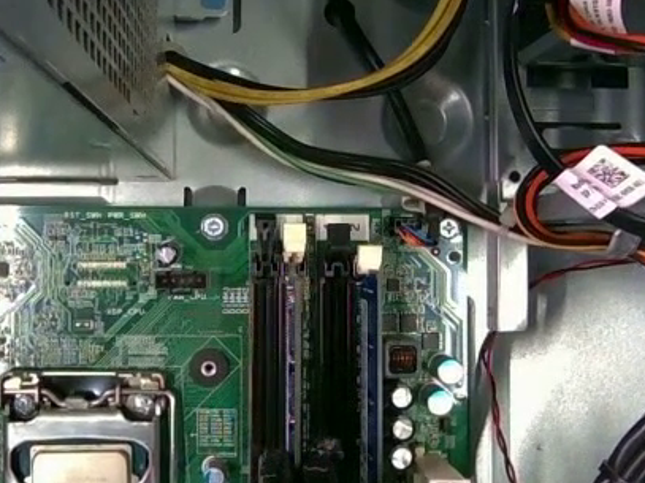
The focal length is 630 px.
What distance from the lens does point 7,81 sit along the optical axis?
72 millimetres

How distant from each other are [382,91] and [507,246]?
0.076 m

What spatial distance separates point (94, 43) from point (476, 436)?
0.559 ft

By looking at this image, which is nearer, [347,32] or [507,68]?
[507,68]

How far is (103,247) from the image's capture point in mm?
187

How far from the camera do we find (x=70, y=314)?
0.186 meters

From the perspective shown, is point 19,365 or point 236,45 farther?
point 236,45

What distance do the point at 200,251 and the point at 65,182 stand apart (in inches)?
1.88

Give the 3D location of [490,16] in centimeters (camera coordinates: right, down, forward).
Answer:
(5.5, -7.4, 21.1)

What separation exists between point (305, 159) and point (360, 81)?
37mm

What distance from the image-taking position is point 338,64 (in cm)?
20.7

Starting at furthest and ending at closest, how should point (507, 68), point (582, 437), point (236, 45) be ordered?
point (582, 437), point (236, 45), point (507, 68)

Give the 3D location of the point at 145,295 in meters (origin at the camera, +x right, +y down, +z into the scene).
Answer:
(-0.054, 0.017, 0.189)

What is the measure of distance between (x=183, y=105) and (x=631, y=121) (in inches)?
5.74

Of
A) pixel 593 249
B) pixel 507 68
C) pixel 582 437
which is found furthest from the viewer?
pixel 582 437

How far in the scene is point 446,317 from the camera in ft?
0.658

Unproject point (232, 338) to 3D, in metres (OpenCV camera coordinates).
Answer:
(-0.028, 0.030, 0.192)

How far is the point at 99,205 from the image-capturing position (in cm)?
18.8

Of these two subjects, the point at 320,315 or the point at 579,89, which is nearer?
the point at 320,315

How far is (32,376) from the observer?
180 millimetres

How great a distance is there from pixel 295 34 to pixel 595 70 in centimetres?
9.8

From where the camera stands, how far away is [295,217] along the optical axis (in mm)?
191

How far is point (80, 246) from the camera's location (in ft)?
0.611
